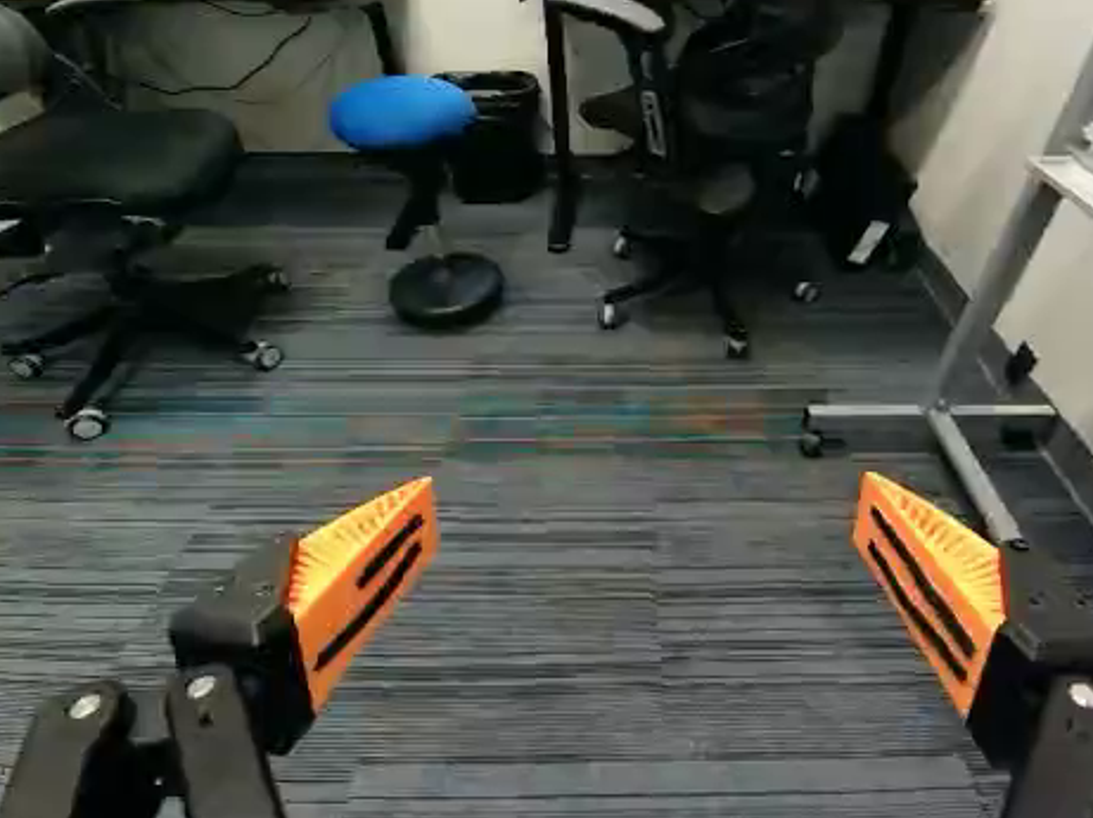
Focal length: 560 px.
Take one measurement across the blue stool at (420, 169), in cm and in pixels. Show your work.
Actual size ~ 61.4 cm
Opposite edges: (389, 76), (471, 321)
Size in pixels = sqrt((471 - 389)**2 + (321 - 76)**2) = 258 px
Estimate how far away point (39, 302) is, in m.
1.649
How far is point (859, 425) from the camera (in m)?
1.245
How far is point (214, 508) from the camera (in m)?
1.133
